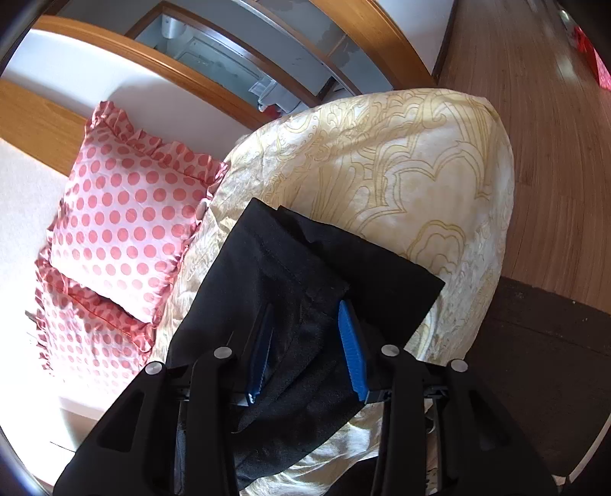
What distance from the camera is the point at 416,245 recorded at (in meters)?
0.105

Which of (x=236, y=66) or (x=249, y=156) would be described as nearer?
(x=249, y=156)

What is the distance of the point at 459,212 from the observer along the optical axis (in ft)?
0.313

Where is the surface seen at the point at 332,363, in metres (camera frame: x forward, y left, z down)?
(0.105, -0.013, 0.056)

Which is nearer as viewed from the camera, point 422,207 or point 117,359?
point 422,207

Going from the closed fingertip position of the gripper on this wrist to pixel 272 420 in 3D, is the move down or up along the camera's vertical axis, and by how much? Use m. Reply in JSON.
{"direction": "down", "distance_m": 0.067}

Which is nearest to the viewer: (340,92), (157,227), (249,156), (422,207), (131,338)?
(422,207)

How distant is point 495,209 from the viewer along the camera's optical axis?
0.348 ft

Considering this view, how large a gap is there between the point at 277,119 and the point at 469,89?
4.393ft

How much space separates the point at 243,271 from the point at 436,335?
0.429ft

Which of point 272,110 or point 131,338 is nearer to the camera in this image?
point 131,338

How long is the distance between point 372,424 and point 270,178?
248 mm

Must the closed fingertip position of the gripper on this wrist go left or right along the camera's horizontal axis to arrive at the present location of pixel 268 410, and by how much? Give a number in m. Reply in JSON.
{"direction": "left", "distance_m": 0.023}

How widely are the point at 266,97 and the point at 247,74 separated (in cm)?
96.5

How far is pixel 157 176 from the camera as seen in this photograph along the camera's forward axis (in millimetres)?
390

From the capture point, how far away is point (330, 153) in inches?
7.20

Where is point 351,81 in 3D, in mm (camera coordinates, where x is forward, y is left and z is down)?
(1064, -261, -934)

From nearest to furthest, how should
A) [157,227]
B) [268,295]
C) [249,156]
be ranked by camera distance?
1. [268,295]
2. [249,156]
3. [157,227]

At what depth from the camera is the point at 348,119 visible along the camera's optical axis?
0.177 metres

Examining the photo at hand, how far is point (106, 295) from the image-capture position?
15.95 inches

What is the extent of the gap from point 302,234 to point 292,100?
2.917m

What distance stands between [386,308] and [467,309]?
9.0 centimetres

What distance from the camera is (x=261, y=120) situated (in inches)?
23.95

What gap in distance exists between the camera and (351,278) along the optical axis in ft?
0.373

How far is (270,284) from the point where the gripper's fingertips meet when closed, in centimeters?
2.9

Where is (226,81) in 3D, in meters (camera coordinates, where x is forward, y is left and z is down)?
(2.904, 1.248, -2.653)

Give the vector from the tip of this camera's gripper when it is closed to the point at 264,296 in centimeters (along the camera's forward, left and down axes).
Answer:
(1.2, 2.6, -0.7)
